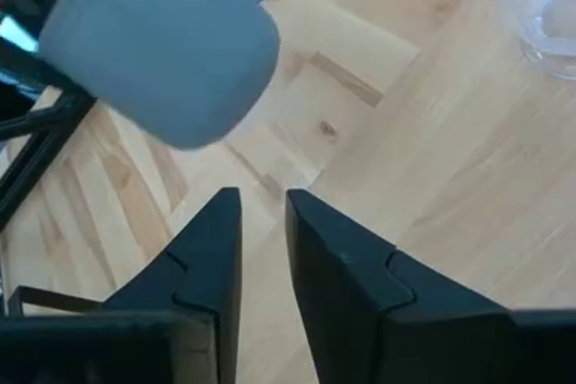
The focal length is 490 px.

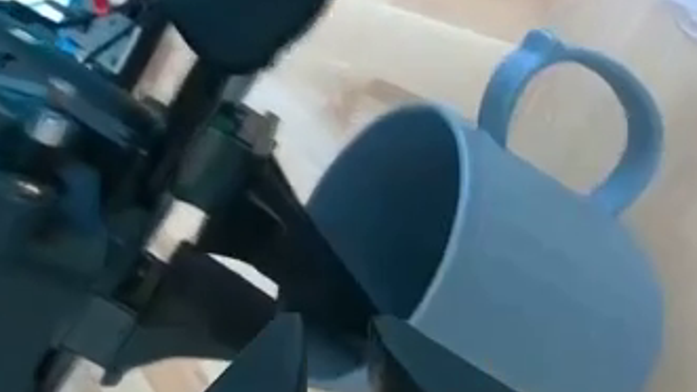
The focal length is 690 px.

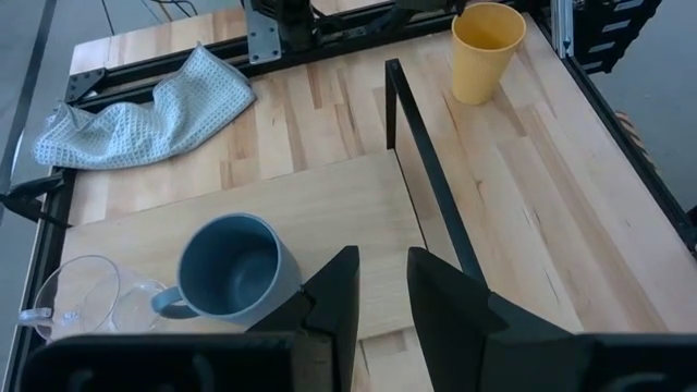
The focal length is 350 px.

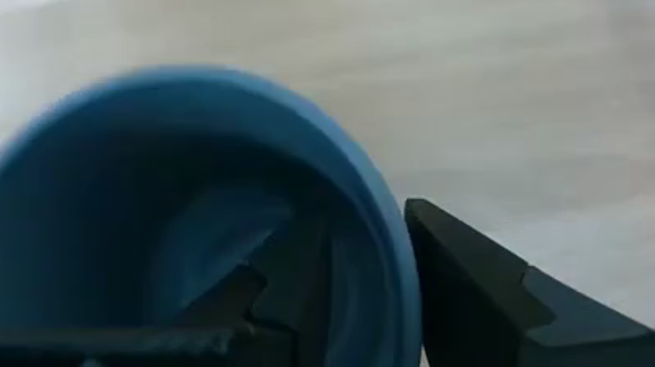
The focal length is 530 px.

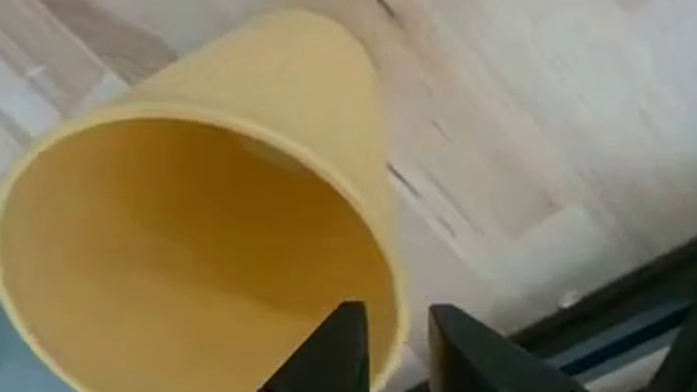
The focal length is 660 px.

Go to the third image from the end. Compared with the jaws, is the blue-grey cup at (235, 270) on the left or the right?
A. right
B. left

B.

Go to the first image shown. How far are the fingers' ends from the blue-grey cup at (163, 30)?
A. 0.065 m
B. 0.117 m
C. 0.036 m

B.

